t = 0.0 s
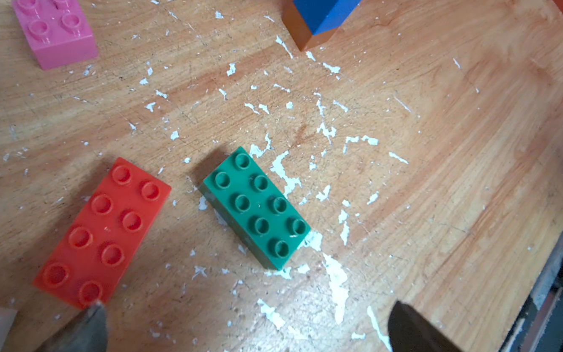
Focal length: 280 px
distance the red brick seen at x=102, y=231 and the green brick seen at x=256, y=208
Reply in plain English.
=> Straight-line distance, the red brick seen at x=102, y=231 to the green brick seen at x=256, y=208: 8.0 centimetres.
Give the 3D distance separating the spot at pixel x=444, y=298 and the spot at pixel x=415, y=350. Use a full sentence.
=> The vector from the spot at pixel x=444, y=298 to the spot at pixel x=415, y=350 has a length of 17.1 centimetres.
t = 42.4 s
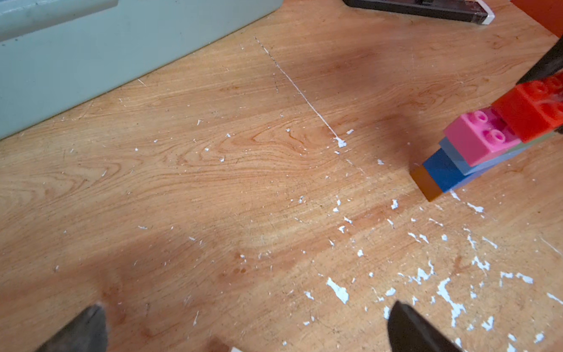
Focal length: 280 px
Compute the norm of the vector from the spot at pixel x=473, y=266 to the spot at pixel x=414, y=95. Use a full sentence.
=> The vector from the spot at pixel x=473, y=266 to the spot at pixel x=414, y=95 has a length of 20.1 centimetres.
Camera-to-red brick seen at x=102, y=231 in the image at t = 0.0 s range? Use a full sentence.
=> The range from the camera to the red brick seen at x=102, y=231 in the image at t = 0.0 s is 12.8 centimetres.
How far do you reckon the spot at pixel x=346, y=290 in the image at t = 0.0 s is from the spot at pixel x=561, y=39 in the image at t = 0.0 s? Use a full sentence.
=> The real-world distance between the spot at pixel x=346, y=290 in the image at t = 0.0 s and the spot at pixel x=561, y=39 in the image at t = 0.0 s is approximately 50.1 centimetres.
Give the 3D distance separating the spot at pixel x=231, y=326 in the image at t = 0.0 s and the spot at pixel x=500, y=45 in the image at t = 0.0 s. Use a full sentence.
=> distance from the spot at pixel x=231, y=326 in the image at t = 0.0 s to the spot at pixel x=500, y=45 in the image at t = 0.0 s is roughly 42.4 centimetres
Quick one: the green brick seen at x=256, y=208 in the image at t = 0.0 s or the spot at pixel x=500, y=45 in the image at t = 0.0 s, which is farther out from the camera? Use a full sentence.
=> Of the spot at pixel x=500, y=45 in the image at t = 0.0 s and the green brick seen at x=256, y=208 in the image at t = 0.0 s, the more remote from the camera is the spot at pixel x=500, y=45 in the image at t = 0.0 s.
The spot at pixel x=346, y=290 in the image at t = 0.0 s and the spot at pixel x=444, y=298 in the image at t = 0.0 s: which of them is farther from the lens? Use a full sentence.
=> Of the spot at pixel x=346, y=290 in the image at t = 0.0 s and the spot at pixel x=444, y=298 in the image at t = 0.0 s, the more distant from the viewpoint is the spot at pixel x=444, y=298 in the image at t = 0.0 s.
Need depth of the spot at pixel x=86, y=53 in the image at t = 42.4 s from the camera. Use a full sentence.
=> The camera sees the spot at pixel x=86, y=53 in the image at t = 42.4 s at a depth of 20.9 centimetres.
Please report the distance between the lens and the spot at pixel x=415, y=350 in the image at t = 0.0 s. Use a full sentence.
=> The estimated depth of the spot at pixel x=415, y=350 in the image at t = 0.0 s from the camera is 8.9 centimetres.
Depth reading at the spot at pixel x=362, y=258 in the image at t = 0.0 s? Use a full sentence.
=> Seen from the camera, the spot at pixel x=362, y=258 in the image at t = 0.0 s lies at a depth of 21.1 centimetres.
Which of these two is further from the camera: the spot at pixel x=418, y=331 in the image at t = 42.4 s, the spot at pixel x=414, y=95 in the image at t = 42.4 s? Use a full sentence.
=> From the camera's viewpoint, the farther of the spot at pixel x=418, y=331 in the image at t = 42.4 s and the spot at pixel x=414, y=95 in the image at t = 42.4 s is the spot at pixel x=414, y=95 in the image at t = 42.4 s.
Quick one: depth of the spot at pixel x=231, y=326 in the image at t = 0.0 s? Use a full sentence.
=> From the lens, the spot at pixel x=231, y=326 in the image at t = 0.0 s is about 16.2 centimetres away.
